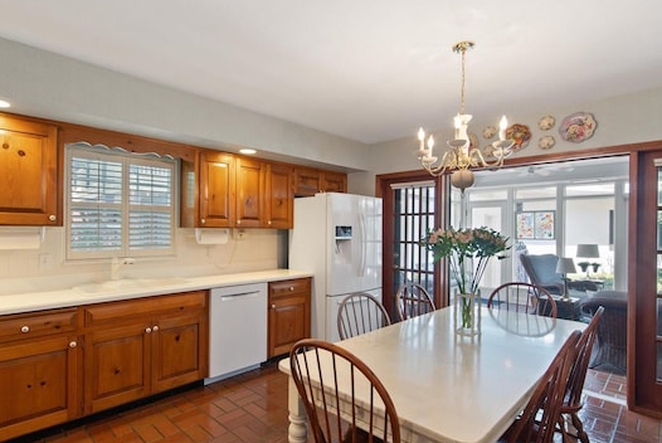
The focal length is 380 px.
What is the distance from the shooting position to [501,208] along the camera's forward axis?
7295 millimetres

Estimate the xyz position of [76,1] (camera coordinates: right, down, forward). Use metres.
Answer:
(-1.22, -1.05, 1.78)

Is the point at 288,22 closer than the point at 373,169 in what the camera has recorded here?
Yes

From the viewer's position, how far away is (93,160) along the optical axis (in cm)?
298

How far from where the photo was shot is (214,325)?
316 cm

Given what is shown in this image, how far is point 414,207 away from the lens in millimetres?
4457

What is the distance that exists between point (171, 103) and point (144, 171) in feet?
2.55

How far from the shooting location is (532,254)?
633cm

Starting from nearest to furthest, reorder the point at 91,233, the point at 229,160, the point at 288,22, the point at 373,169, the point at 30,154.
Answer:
the point at 288,22
the point at 30,154
the point at 91,233
the point at 229,160
the point at 373,169

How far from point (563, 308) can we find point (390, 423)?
456cm

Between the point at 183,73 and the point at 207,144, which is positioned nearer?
the point at 183,73

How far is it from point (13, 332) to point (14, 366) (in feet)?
0.68

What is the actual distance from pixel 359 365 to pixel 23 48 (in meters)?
2.61

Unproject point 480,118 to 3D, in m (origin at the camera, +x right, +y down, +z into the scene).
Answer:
(1.42, -0.98, 3.72)

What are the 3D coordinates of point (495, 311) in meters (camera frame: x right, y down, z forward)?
(1.26, 0.70, 2.95)

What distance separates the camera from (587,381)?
3.52 m

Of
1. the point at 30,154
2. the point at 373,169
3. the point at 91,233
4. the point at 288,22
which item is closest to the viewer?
the point at 288,22

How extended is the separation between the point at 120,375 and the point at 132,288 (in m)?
0.63

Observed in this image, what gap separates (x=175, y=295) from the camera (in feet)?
9.59

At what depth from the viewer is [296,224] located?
418 centimetres

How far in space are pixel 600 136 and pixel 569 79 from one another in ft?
2.32

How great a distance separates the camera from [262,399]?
293 centimetres

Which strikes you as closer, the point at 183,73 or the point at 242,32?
the point at 242,32
